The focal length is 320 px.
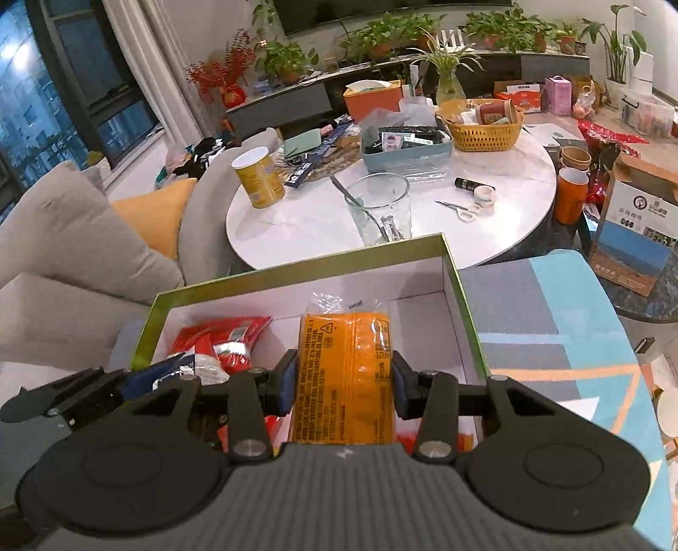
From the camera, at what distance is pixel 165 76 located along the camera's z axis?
4.618ft

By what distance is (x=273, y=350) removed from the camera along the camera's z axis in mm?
276

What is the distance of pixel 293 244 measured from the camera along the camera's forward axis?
543 mm

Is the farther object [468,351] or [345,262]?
[345,262]

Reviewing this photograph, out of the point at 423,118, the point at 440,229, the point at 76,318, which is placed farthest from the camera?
the point at 423,118

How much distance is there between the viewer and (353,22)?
4.954 feet

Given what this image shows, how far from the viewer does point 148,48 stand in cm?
122.9

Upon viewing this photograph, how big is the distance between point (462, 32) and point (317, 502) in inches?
92.10

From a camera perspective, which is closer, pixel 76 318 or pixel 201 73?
pixel 76 318

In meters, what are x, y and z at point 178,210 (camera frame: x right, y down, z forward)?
(-0.453, -0.198, 0.775)

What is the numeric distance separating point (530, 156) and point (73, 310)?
2.788 feet

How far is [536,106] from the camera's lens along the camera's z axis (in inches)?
59.79

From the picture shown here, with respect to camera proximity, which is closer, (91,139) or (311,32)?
(91,139)

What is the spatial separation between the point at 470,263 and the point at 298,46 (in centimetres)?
185.6

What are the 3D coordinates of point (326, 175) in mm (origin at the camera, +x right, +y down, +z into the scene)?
(-35, -239, 680)

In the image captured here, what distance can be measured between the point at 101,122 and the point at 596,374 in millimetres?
2043

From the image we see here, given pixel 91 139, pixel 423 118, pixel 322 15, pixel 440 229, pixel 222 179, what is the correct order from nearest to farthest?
pixel 440 229 < pixel 423 118 < pixel 222 179 < pixel 91 139 < pixel 322 15

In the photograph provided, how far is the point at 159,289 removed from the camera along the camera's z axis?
47.3 cm

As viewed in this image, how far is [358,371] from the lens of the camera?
4.83 inches

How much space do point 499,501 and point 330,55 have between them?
7.326 ft

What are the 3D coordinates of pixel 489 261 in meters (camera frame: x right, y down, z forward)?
(0.205, -0.029, 0.407)

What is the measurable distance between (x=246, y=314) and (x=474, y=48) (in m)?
2.20

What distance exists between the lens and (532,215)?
43.7cm
